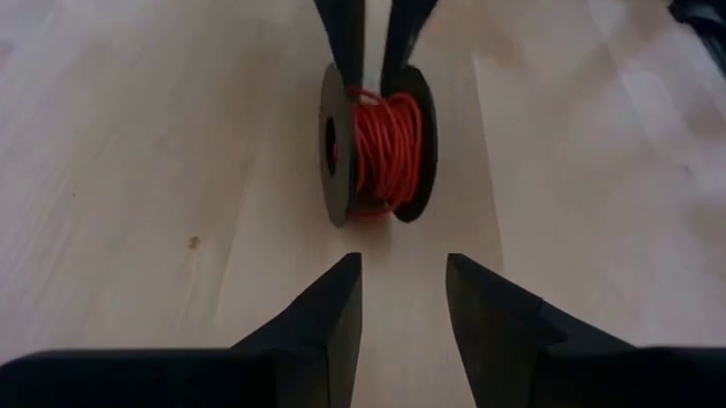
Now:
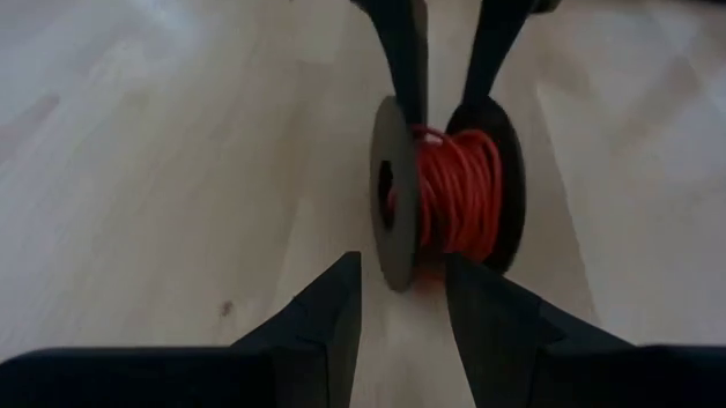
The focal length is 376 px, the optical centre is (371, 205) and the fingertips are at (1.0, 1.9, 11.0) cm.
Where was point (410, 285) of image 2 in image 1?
[349, 222]
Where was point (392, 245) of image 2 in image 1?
[334, 188]
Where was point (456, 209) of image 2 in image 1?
[385, 159]
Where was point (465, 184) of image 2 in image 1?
[393, 139]
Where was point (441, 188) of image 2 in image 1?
[374, 142]
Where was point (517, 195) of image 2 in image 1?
[431, 148]
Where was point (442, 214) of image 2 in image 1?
[374, 162]
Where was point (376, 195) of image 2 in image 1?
[323, 145]
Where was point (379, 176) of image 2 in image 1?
[326, 130]
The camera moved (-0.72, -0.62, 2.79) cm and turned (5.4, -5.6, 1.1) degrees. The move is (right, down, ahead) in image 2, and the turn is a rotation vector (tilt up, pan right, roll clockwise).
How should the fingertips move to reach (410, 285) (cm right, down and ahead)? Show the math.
Same point in image 1: (349, 222)
Lens distortion: small
With the camera's turn undone = (349, 222) rotated by (-5.4, 5.6, -1.1) degrees = (386, 258)
Shift in y = 258 - 285 = -27 px
Pixels from centre = 258 - 205 = 53 px
Depth = (focal length * move down - pixels from centre * move ahead) / shift = (376 * (-0.62) - 53 * 2.79) / (-27) = (-233.12 - 147.87) / (-27) = -380.99 / (-27) = 14.1 cm
Right of the camera = (x - centre x) * depth / focal length = (410 - 371) * 14.1 / 376 = 1.5 cm
Down from the camera = (y - centre y) * depth / focal length = (285 - 205) * 14.1 / 376 = 3.0 cm
Offset = (right, down, depth) - fingertips = (1.5, 3.0, 14.1) - (1.0, 1.9, 11.0) = (0.5, 1.1, 3.1) cm
Between the fingers? no
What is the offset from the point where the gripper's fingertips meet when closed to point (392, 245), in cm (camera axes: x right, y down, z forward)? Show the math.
Same point in image 1: (334, 188)
Lens distortion: small
With the camera's turn undone = (334, 188) rotated by (-5.4, 5.6, -1.1) degrees = (371, 224)
Shift in x = 371 - 392 = -21 px
Pixels from centre = 371 - 371 = 0 px
Depth = (focal length * move right - pixels from centre * move ahead) / shift = (376 * (-0.72) - 0 * 2.79) / (-21) = (-270.72 - 0) / (-21) = -270.72 / (-21) = 12.9 cm
Right of the camera = (x - centre x) * depth / focal length = (392 - 371) * 12.9 / 376 = 0.7 cm
Down from the camera = (y - centre y) * depth / focal length = (245 - 205) * 12.9 / 376 = 1.4 cm
Offset = (right, down, depth) - fingertips = (0.7, 1.4, 12.9) - (1.0, 1.9, 11.0) = (-0.3, -0.5, 1.9) cm
Between the fingers? no
